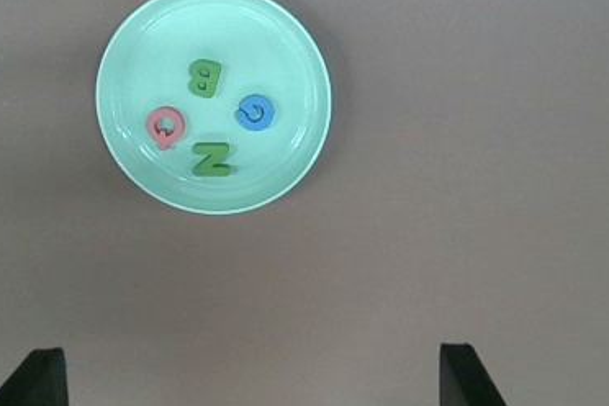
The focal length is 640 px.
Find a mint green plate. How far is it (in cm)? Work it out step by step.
Position in the image: (220, 54)
Endpoints: (97, 99), (329, 99)
Apparent size = 329 - 97 = 232 px
Physical size ≈ 19.6 cm
Distance from the camera = focal length * physical size / apparent size = 640 * 19.6 / 232 = 54.1 cm
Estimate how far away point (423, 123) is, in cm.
56.3
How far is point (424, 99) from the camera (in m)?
0.557
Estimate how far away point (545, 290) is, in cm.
60.0
